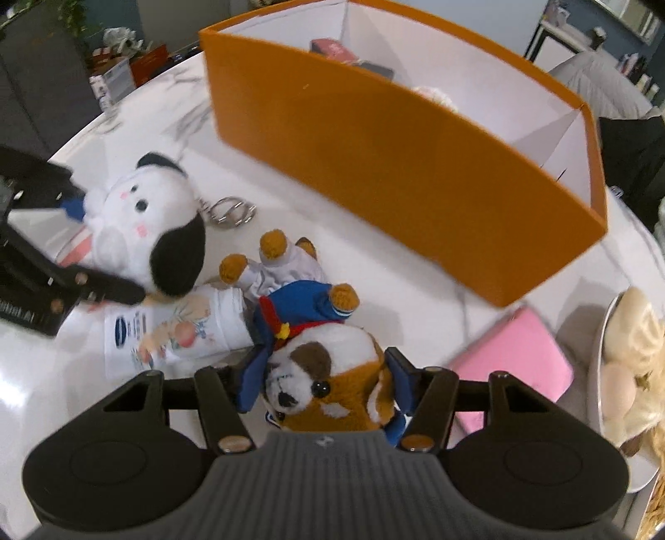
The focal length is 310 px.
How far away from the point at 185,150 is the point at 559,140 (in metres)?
0.386

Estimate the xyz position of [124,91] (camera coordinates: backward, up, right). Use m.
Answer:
(-1.154, 1.005, -1.084)

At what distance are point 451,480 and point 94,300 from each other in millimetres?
175

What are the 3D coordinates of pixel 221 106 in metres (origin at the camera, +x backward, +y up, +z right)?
(-0.215, 0.143, -0.087)

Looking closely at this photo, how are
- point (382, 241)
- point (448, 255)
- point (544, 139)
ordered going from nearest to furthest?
point (448, 255)
point (382, 241)
point (544, 139)

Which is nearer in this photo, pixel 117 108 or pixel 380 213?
pixel 380 213

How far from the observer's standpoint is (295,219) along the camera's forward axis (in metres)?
0.228

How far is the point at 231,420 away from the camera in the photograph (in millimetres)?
65

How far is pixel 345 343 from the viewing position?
0.407 feet

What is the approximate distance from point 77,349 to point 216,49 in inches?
9.40

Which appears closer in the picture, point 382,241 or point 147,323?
point 147,323

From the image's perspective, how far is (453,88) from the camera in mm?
279

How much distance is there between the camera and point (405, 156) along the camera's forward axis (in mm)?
161

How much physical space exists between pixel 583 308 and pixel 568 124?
18.9cm

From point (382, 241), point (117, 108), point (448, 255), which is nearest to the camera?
point (448, 255)

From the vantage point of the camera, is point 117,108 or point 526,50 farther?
point 526,50

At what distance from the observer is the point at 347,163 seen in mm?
192

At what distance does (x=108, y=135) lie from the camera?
0.870ft

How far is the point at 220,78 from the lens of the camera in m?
0.189

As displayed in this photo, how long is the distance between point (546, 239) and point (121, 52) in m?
2.038

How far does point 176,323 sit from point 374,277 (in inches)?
5.21

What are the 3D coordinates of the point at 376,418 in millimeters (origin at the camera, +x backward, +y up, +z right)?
(-111, -53, 19)

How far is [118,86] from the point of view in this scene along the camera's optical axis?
3.567 ft
